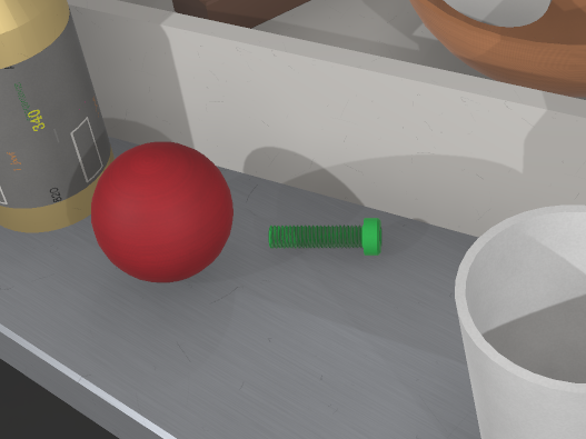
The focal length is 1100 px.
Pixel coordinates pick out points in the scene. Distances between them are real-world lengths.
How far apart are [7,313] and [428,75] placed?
0.196 meters

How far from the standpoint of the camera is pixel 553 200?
0.420 meters

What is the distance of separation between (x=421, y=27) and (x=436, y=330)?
0.194 m

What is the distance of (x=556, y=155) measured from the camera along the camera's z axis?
0.404 metres

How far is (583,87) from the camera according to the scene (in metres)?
0.462

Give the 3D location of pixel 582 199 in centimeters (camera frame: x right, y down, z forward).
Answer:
(10.8, -0.8, 41.3)

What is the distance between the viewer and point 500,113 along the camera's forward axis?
40.3cm

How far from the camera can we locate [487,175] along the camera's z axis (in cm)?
42.7

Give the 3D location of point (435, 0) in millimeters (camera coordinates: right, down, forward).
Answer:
(68, -105, 529)

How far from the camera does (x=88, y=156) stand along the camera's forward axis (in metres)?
0.474

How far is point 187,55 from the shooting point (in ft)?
1.514

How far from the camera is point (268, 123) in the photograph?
46.7cm

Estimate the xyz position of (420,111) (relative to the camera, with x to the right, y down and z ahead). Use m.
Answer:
(0.049, -0.041, 0.421)

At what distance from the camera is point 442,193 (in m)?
0.447
